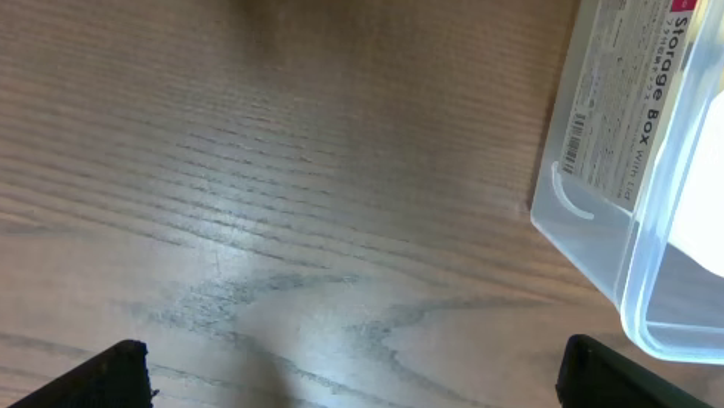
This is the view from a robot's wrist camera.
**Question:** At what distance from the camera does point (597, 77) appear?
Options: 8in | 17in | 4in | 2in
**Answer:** 8in

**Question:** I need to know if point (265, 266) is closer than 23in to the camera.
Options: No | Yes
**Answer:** Yes

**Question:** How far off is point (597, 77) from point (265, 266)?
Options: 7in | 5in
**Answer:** 7in

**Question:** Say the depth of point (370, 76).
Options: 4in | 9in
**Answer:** 9in

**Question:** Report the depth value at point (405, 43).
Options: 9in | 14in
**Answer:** 9in

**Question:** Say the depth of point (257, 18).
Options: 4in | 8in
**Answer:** 8in

